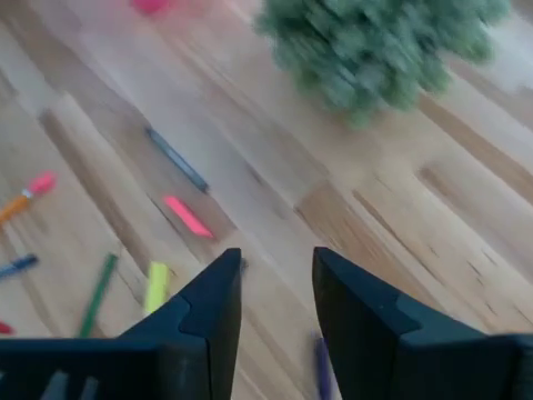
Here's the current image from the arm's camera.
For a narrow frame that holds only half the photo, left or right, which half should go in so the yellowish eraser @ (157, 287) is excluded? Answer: Right
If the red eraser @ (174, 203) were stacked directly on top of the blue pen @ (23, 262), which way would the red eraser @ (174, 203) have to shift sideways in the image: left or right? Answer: Left
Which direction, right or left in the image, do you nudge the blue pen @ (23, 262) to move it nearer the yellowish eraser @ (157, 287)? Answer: Right
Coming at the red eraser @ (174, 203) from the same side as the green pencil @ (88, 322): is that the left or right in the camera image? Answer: Left
